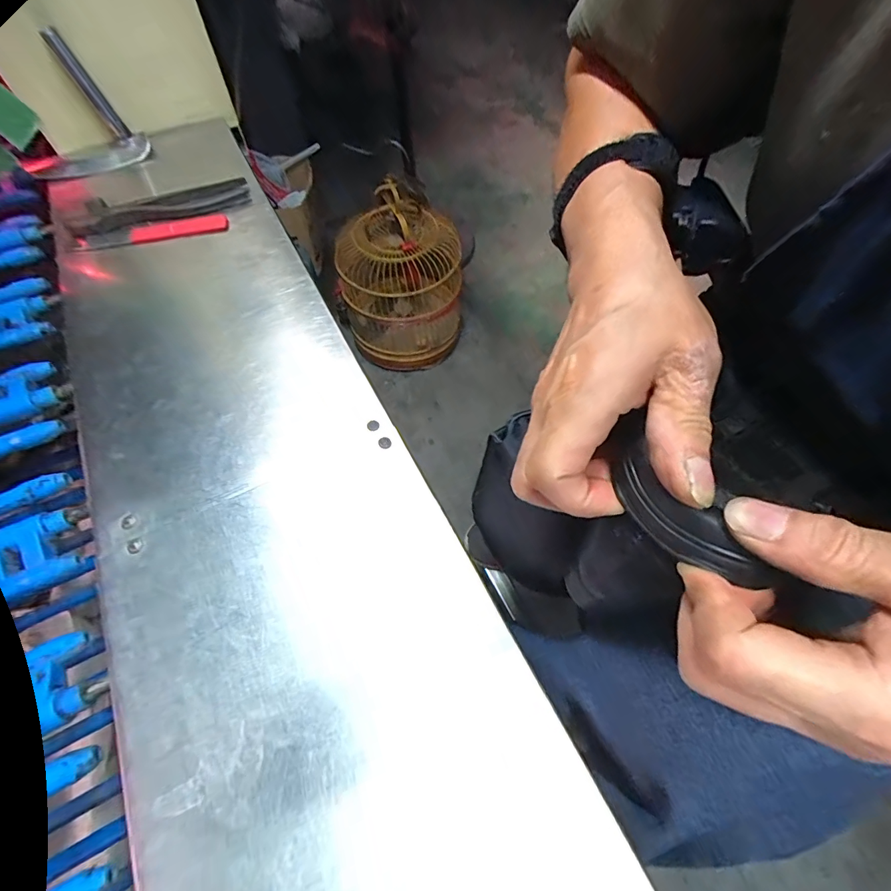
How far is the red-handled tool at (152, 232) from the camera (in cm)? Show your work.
Opposite edges: (77, 244), (230, 221)
Physical size across the line of sight ≈ 17.2 cm
Size in the image = √((230 - 77)² + (244 - 221)²) = 155 px
Focal length ≈ 430 px
Depth = focal length · physical size / size in the image = 430 · 17.2 / 155 = 47.7 cm
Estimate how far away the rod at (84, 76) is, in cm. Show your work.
Opposite edges: (44, 28), (126, 139)
Physical size across the line of sight ≈ 15.4 cm
Size in the image = √((126 - 44)² + (139 - 28)²) = 138 px
Depth = focal length · physical size / size in the image = 430 · 15.4 / 138 = 48.0 cm
